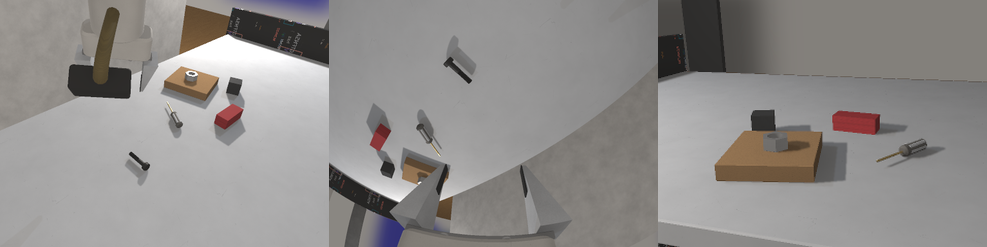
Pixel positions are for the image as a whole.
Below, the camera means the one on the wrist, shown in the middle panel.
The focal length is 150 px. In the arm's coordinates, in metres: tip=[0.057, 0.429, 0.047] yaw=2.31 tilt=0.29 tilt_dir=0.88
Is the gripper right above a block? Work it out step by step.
Block: at (380, 137)
Spot straight below the gripper: (484, 95)
Error right in the picture ≈ -0.235 m
Error up in the picture ≈ -0.068 m
Picture right, in the arm's axes = (cos(yaw), sin(yaw)) = (cos(2.31), sin(2.31)) = (-0.674, 0.739)
Picture up, in the arm's axes = (-sin(yaw), cos(yaw)) = (-0.739, -0.674)
Move = error right × picture right + error up × picture up = -0.235 × (-0.674, 0.739) + (-0.068) × (-0.739, -0.674) = (0.209, -0.128) m
Goal = tip + move = (0.057, 0.429) + (0.209, -0.128) = (0.266, 0.301) m
Distance to move = √(0.209² + (-0.128)²) = 0.245 m
Lined up (within 0.02 m)? 0.245 ≥ 0.02, so no
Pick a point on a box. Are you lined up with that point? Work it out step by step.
Box: at (417, 170)
Spot straight below the gripper: (484, 95)
Error right in the picture ≈ -0.196 m
Error up in the picture ≈ -0.208 m
Picture right, in the arm's axes = (cos(yaw), sin(yaw)) = (cos(2.31), sin(2.31)) = (-0.674, 0.739)
Picture up, in the arm's axes = (-sin(yaw), cos(yaw)) = (-0.739, -0.674)
Move = error right × picture right + error up × picture up = -0.196 × (-0.674, 0.739) + (-0.208) × (-0.739, -0.674) = (0.286, -0.005) m
Goal = tip + move = (0.057, 0.429) + (0.286, -0.005) = (0.343, 0.424) m
Distance to move = √(0.286² + (-0.005)²) = 0.286 m
Lined up (within 0.02 m)? 0.286 ≥ 0.02, so no
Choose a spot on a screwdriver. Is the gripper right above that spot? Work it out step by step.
Screwdriver: at (425, 135)
Spot straight below the gripper: (484, 95)
Error right in the picture ≈ -0.120 m
Error up in the picture ≈ -0.075 m
Picture right, in the arm's axes = (cos(yaw), sin(yaw)) = (cos(2.31), sin(2.31)) = (-0.674, 0.739)
Picture up, in the arm's axes = (-sin(yaw), cos(yaw)) = (-0.739, -0.674)
Move = error right × picture right + error up × picture up = -0.120 × (-0.674, 0.739) + (-0.075) × (-0.739, -0.674) = (0.136, -0.038) m
Goal = tip + move = (0.057, 0.429) + (0.136, -0.038) = (0.193, 0.391) m
Distance to move = √(0.136² + (-0.038)²) = 0.141 m
Lined up (within 0.02 m)? 0.141 ≥ 0.02, so no
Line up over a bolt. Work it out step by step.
Bolt: at (456, 69)
Spot straight below the gripper: (484, 95)
Error right in the picture ≈ -0.036 m
Error up in the picture ≈ 0.051 m
Picture right, in the arm's axes = (cos(yaw), sin(yaw)) = (cos(2.31), sin(2.31)) = (-0.674, 0.739)
Picture up, in the arm's axes = (-sin(yaw), cos(yaw)) = (-0.739, -0.674)
Move = error right × picture right + error up × picture up = -0.036 × (-0.674, 0.739) + 0.051 × (-0.739, -0.674) = (-0.013, -0.061) m
Goal = tip + move = (0.057, 0.429) + (-0.013, -0.061) = (0.044, 0.368) m
Distance to move = √((-0.013)² + (-0.061)²) = 0.062 m
Already lined up (within 0.02 m)? 0.062 ≥ 0.02, so no
